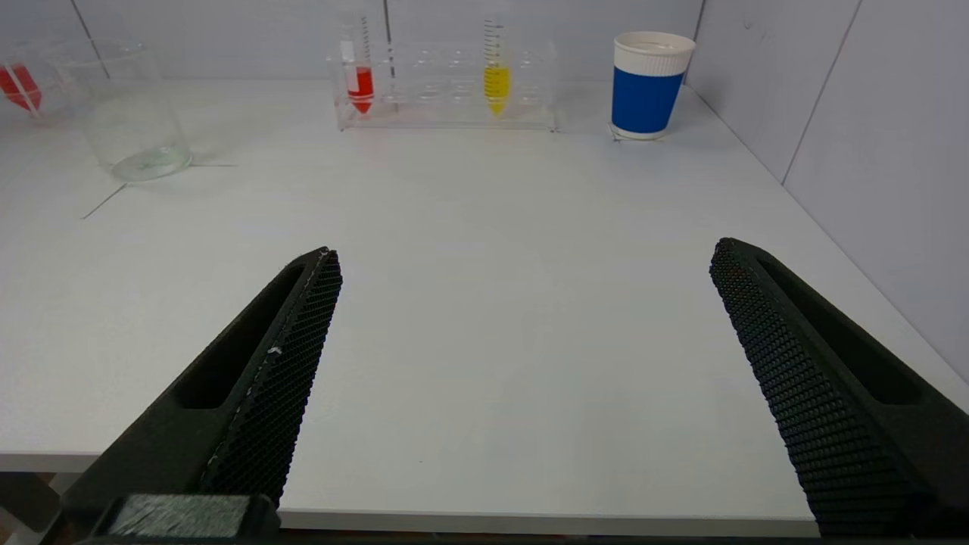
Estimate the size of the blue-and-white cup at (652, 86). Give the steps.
True size ≈ 10.9 cm
Endpoints: (651, 138), (655, 32)
Size in the image = sqrt((655 - 651)^2 + (138 - 32)^2) = 106 px
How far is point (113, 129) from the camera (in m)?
0.41
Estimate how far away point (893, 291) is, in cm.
32.0
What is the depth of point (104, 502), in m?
0.06
